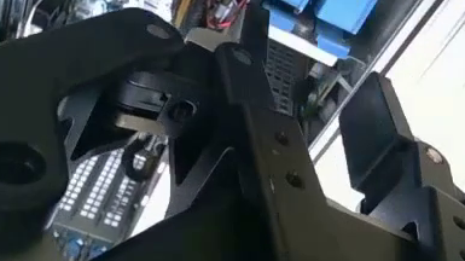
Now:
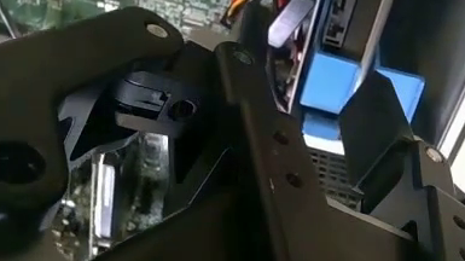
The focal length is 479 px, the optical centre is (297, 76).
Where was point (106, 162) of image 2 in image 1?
[34, 22]
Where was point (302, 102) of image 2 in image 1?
out of view
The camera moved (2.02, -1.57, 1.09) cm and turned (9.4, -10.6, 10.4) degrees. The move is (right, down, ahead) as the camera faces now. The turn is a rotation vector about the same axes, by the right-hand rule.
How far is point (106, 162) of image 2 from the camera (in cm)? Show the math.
Same point in image 1: (34, 22)
Lens distortion: small
With the camera's turn undone = (34, 22) rotated by (-9.4, 10.6, -10.4) degrees = (141, 139)
Disparity in x = 141 - 106 = 35 px
Pixels from centre = 141 - 297 = -156 px
Depth = (focal length · move right - pixels from centre · move ahead) / disparity = (479 · 2.02 - (-156) · 1.09) / 35 = (967.58 - (-170.04)) / 35 = 1137.62 / 35 = 32.5 cm
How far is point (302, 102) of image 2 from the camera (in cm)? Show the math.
Same point in image 1: out of view, so can't triangulate
Estimated depth ≈ 21.5 cm
